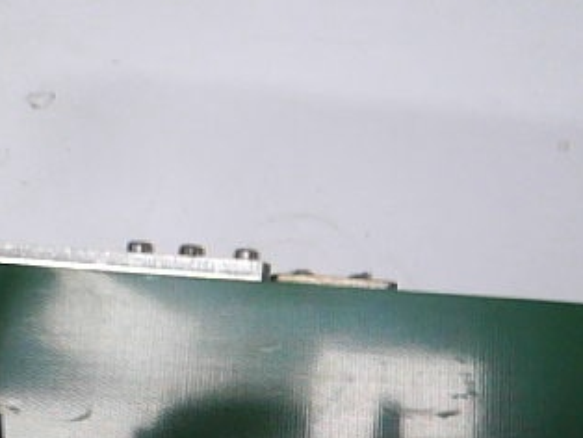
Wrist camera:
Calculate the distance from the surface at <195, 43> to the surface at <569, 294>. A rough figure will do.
I'd say 6 inches.
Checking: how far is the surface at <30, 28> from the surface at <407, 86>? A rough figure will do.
Around 5 inches.
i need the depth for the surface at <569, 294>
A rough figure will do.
Around 12 inches.
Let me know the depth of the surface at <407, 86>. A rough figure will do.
I'd estimate 13 inches.
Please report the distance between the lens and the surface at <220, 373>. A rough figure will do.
Close to 9 inches.
